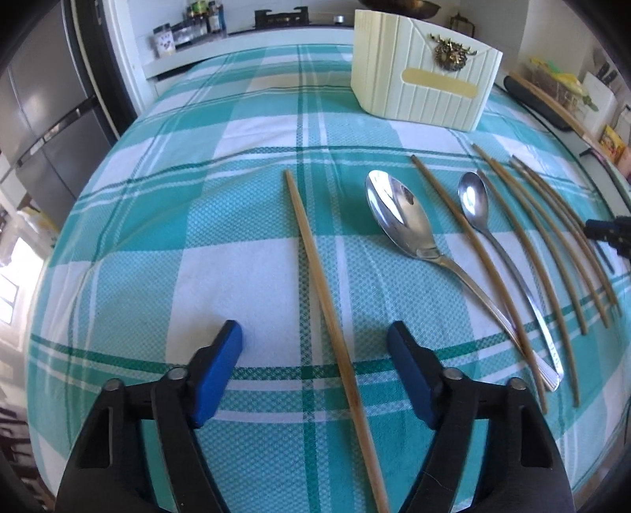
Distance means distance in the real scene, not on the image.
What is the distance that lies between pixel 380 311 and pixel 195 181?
0.173 m

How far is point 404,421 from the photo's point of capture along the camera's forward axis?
9.5 centimetres

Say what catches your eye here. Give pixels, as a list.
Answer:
- grey refrigerator [35,118]

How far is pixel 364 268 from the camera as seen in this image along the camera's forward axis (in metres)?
0.139

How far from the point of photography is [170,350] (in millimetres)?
113

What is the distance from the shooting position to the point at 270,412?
0.100 metres

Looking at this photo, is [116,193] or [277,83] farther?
[277,83]

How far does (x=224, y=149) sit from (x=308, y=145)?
79 millimetres

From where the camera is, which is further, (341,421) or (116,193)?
(116,193)

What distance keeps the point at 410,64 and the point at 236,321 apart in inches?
10.52

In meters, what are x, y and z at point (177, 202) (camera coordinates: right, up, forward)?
(-0.108, 0.047, 0.169)

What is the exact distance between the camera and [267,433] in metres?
0.094

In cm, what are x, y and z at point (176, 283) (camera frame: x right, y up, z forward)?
(-8.5, -1.4, 13.4)

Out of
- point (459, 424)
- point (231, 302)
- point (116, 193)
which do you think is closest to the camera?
point (459, 424)

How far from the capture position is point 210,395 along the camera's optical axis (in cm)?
7.0

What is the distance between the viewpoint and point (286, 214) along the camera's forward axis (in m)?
0.158

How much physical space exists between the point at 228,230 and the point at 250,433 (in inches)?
4.81

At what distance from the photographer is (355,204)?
6.43 inches
